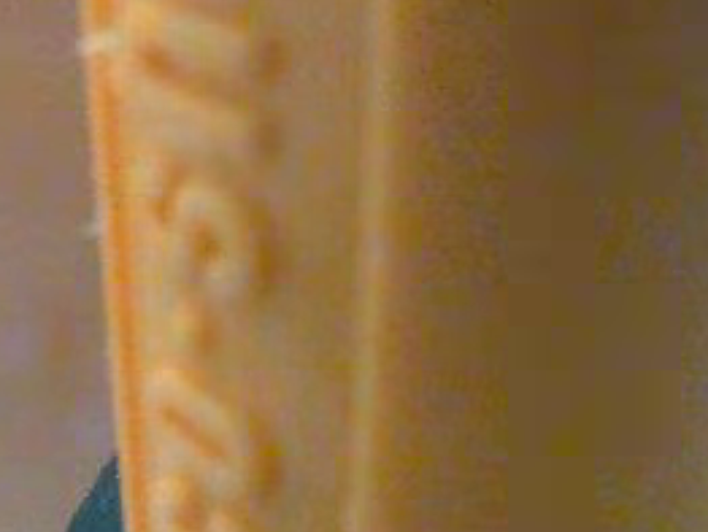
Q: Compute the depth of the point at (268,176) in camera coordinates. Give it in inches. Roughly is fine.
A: about 2 in
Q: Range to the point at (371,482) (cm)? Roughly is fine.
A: about 6 cm
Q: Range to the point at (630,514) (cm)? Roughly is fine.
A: about 6 cm
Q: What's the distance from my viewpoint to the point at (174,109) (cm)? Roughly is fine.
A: about 6 cm
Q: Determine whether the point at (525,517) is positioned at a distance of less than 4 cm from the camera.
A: no
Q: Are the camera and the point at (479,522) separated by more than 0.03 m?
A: yes
